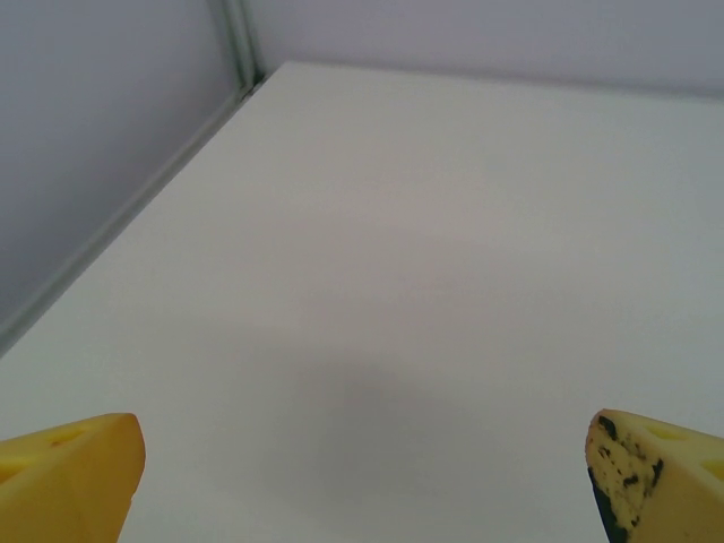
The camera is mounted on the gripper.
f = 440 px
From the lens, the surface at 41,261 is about 35 centimeters away.
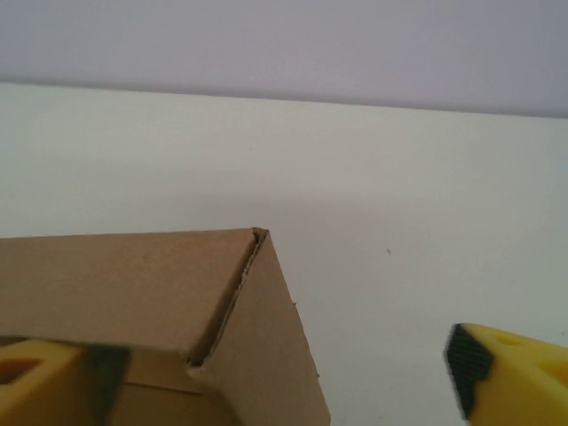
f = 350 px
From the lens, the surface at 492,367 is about 8 centimeters away.
